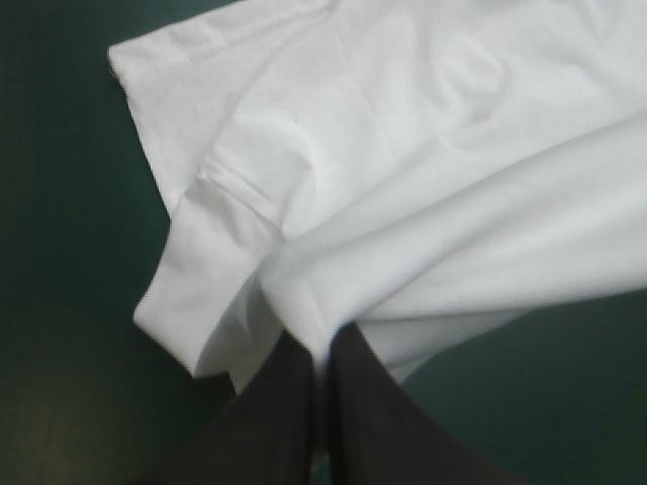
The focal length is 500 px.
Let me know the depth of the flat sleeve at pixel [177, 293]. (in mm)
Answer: 252
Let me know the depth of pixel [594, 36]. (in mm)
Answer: 313
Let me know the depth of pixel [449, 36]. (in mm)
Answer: 304
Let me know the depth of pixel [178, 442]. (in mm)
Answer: 263
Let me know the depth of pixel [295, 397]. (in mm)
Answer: 80
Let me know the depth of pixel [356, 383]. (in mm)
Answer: 85
